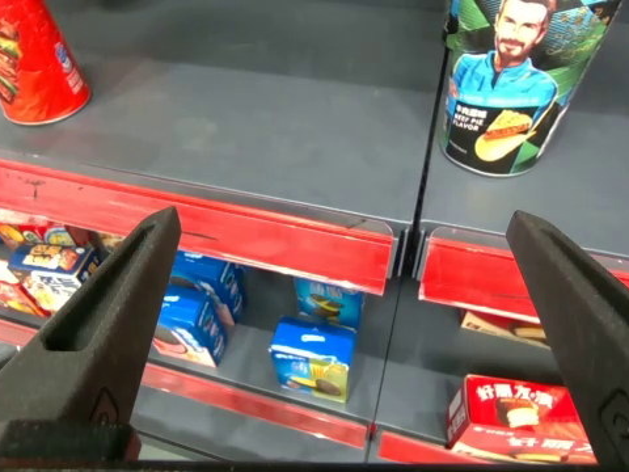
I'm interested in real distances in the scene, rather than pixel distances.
* **est. distance point (55,397) to point (43,307):** 0.70 m
* **point (43,307) observed depth:** 0.65 m
* **point (55,397) depth from viewpoint:** 0.06 m
* **point (127,378) vs point (0,192) farther:** Point (0,192)
* **point (292,41) distance from viewpoint:** 0.40 m
* **point (29,396) distance from viewpoint:** 0.06 m
* **point (417,430) depth estimate:** 0.57 m
